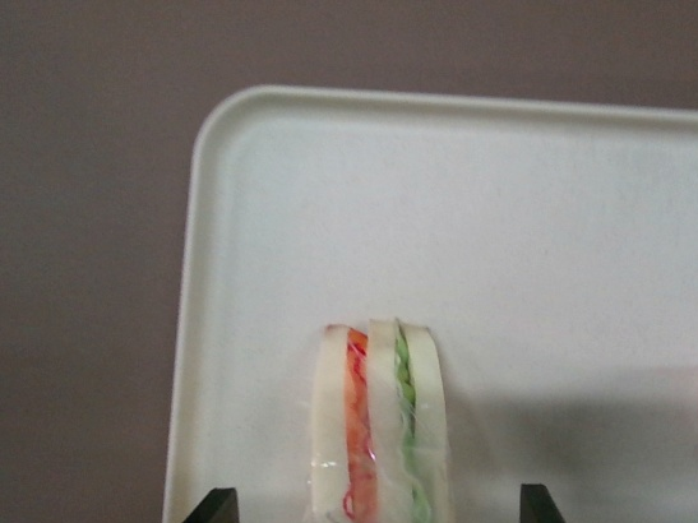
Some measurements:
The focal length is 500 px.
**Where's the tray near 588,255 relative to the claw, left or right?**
It's right for the tray near 588,255.

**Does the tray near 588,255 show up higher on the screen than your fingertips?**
Yes.

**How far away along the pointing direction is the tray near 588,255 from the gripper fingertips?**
About 6 centimetres.

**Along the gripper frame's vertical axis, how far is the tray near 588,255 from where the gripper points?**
Move 7 centimetres up.

